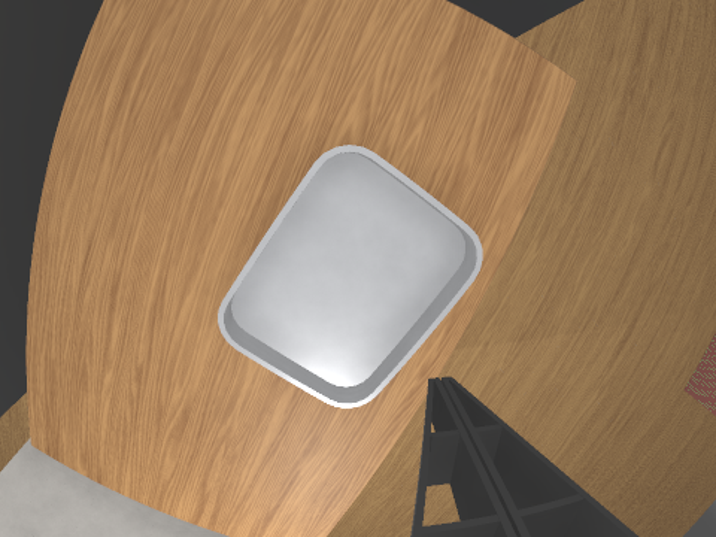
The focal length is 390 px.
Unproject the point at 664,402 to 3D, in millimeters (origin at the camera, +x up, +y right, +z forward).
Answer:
(-739, 1738, 1631)

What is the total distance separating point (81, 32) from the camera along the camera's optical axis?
406 millimetres

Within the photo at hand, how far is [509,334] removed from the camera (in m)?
1.400

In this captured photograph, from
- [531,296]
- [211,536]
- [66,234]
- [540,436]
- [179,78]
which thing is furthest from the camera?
[540,436]

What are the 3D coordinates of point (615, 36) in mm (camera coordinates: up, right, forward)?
(892, 1019, 1098)

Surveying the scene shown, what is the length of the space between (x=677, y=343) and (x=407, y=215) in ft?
6.581

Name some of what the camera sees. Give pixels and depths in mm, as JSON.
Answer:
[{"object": "tray", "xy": [349, 279], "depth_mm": 430}]

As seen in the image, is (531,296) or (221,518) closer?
(221,518)

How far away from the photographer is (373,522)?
1.661 meters

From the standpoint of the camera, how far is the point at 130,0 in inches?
12.57

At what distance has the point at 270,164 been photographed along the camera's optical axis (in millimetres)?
391

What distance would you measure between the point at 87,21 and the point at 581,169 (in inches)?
58.41

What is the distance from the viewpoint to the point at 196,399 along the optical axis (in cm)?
46.5

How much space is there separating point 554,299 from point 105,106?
1.493 meters

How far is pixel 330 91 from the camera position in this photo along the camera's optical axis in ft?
1.229

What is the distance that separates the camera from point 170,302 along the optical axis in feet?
1.395

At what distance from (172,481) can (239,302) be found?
1.153ft

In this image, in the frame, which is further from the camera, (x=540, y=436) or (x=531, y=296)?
(x=540, y=436)
